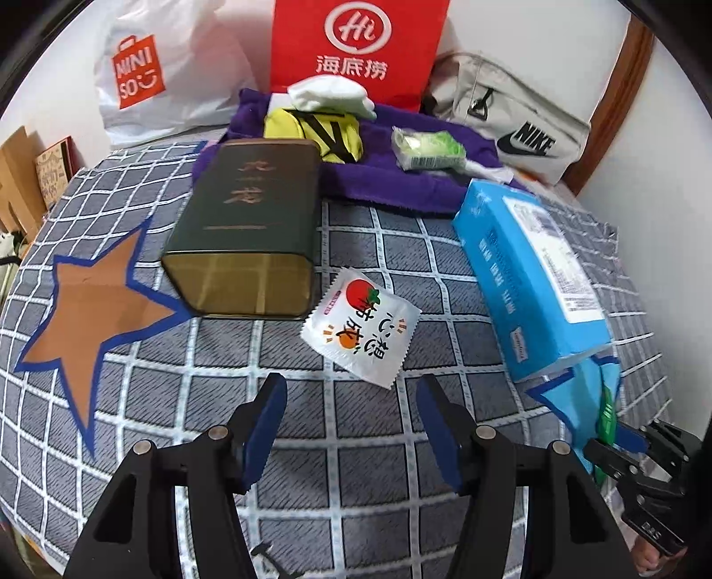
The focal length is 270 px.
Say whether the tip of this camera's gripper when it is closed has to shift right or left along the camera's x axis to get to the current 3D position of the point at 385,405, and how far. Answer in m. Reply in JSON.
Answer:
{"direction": "right", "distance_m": 0.019}

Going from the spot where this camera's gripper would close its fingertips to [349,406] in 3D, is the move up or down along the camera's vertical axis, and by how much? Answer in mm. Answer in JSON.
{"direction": "down", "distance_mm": 19}

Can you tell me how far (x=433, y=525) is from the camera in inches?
4.48

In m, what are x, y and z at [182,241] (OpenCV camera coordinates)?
(-0.081, -0.033, 0.109)

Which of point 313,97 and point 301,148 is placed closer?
point 301,148

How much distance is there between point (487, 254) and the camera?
0.190 meters

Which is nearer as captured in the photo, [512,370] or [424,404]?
[424,404]

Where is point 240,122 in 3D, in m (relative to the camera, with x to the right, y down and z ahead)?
(-0.124, -0.208, 0.234)

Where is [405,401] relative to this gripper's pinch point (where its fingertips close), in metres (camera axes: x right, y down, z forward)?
(0.032, 0.018, 0.021)

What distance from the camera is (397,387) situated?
15.5cm

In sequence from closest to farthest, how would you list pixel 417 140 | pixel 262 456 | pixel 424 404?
pixel 262 456, pixel 424 404, pixel 417 140

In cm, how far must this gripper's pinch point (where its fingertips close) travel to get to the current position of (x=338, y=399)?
2.2

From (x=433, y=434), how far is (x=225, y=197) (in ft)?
0.483

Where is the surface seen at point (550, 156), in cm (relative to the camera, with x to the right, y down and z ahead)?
(35.8, -27.5, 33.8)

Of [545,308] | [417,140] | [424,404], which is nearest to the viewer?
[424,404]

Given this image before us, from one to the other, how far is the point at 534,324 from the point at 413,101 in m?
0.361

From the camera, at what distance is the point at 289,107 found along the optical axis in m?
0.226

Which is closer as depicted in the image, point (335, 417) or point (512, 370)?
point (335, 417)

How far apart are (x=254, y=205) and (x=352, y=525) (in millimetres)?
173

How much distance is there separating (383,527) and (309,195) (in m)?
0.185

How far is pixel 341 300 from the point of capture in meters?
0.166

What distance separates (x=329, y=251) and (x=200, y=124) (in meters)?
0.289

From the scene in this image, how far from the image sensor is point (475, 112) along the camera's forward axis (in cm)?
31.1

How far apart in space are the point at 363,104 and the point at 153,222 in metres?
0.231

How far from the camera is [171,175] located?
0.724 feet

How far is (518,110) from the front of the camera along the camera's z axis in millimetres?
287

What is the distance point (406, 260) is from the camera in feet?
0.682
